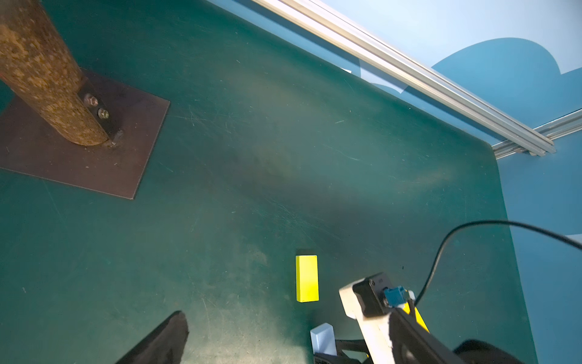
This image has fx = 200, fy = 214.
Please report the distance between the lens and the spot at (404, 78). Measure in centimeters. Somewhere near 41.8 cm.
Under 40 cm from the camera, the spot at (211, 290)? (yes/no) Yes
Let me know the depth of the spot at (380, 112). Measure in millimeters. I'd say 442 mm.
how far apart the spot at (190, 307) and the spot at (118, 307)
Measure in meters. Just about 0.073 m.
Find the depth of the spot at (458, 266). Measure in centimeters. 42.6 cm, roughly.
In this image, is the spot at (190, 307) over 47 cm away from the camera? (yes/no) No
